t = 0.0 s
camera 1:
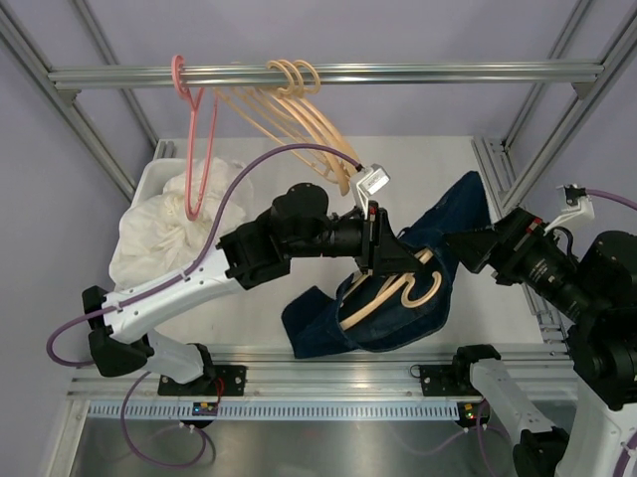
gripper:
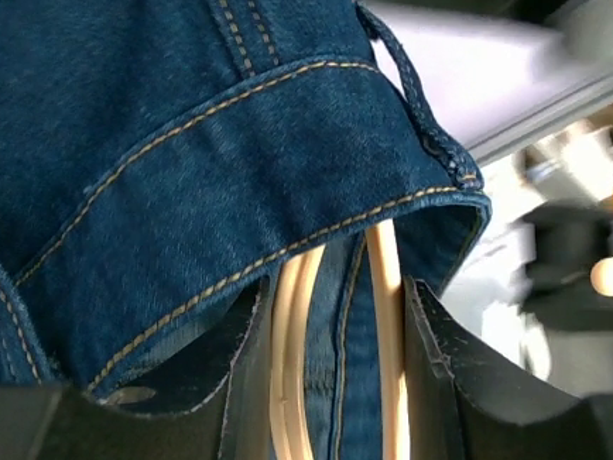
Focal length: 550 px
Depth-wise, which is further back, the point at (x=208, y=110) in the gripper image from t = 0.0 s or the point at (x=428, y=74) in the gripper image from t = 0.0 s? The point at (x=428, y=74) in the gripper image from t = 0.0 s
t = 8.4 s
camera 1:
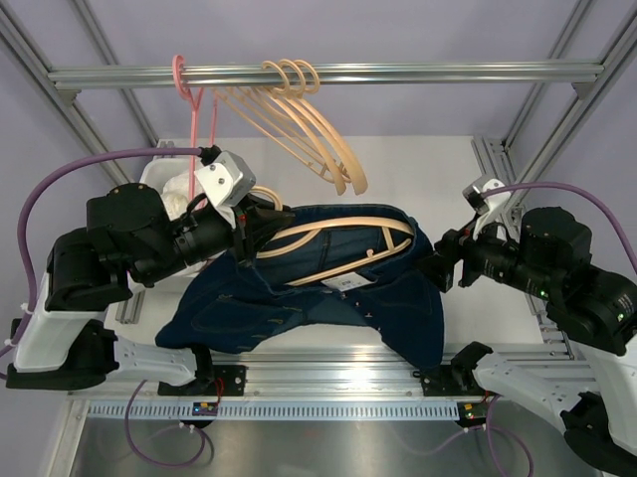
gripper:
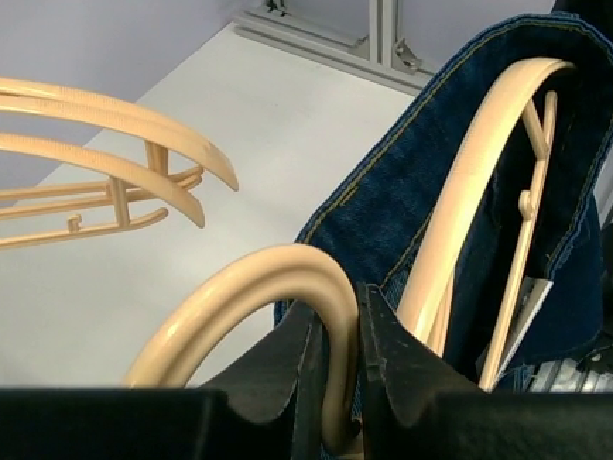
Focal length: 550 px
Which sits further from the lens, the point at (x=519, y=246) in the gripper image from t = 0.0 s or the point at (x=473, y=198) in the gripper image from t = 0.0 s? The point at (x=519, y=246) in the gripper image from t = 0.0 s
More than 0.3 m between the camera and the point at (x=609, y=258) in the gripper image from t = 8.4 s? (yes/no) Yes
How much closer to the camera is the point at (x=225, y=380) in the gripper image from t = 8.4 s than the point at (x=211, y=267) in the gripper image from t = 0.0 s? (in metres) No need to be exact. 0.03 m
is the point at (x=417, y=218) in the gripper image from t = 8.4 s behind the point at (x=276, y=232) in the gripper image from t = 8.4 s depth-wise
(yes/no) No
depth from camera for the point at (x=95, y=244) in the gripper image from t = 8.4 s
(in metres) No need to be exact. 0.79 m
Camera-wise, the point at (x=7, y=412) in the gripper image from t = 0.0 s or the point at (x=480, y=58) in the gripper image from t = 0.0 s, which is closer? The point at (x=7, y=412) in the gripper image from t = 0.0 s
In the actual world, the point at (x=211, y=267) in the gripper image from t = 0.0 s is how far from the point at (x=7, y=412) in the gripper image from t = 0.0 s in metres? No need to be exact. 0.08 m
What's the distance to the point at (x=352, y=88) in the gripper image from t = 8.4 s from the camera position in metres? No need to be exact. 0.91 m
